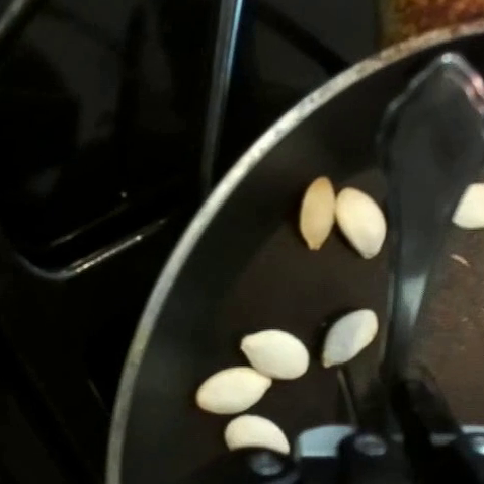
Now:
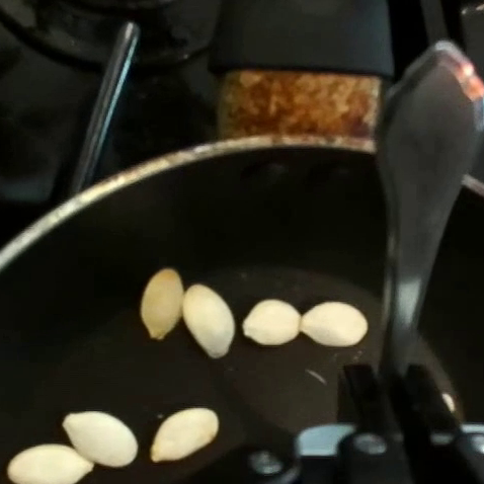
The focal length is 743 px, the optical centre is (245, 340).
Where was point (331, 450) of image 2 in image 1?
on the gripper
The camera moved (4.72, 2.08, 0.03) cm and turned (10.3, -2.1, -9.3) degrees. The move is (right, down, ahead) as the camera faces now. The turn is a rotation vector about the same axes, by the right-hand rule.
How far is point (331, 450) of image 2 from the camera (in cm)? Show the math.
Same point in image 1: it moves with the camera, so can't triangulate
Estimated depth ≈ 13.6 cm
